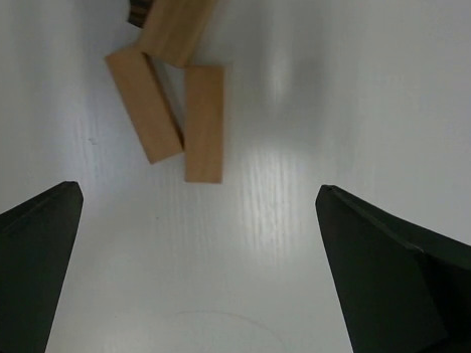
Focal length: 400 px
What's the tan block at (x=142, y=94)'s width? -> Looks like 2.6 centimetres.
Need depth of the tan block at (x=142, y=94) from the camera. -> The tan block at (x=142, y=94) sits about 24.6 centimetres away.
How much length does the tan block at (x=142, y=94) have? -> Roughly 7.3 centimetres at its longest.
